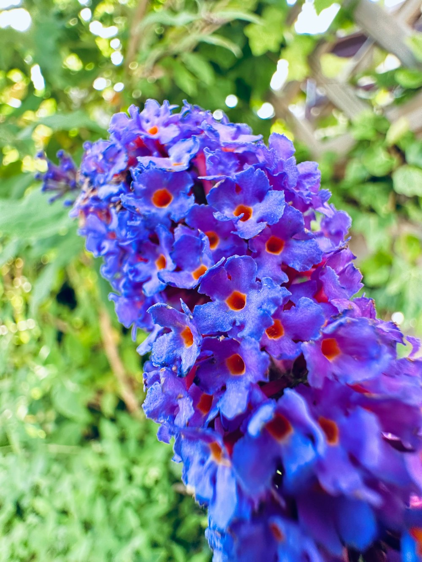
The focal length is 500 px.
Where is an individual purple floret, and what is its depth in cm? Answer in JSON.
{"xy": [237, 299], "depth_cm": 5.5}
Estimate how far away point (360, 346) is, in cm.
5.1
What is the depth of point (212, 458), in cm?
5.0
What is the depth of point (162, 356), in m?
0.054
